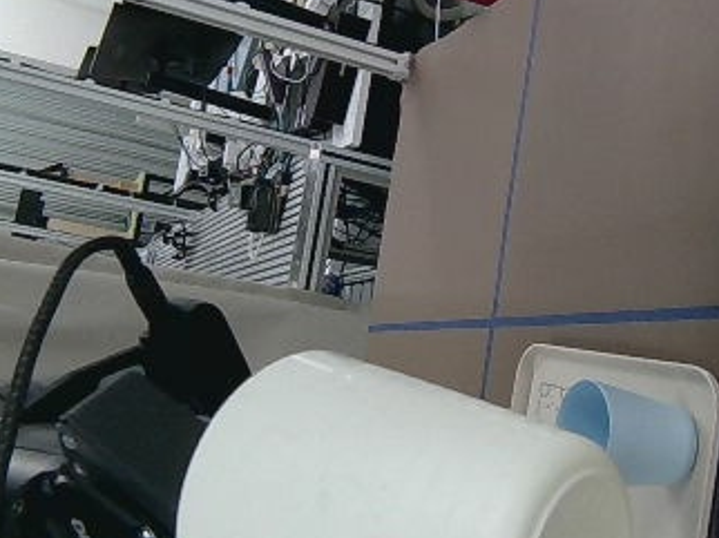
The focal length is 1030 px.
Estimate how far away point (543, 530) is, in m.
0.230
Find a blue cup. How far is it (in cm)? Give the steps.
Location: (646, 434)
Edges: (560, 414), (695, 459)
Span in the image = sqrt((695 - 560)^2 + (459 - 414)^2) = 142 px
Real span: about 10.2 cm
Distance from the camera = focal length * real span / span in the image = 1030 * 10.2 / 142 = 74.0 cm
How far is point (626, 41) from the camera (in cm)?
96.1
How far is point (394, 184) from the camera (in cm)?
147.2
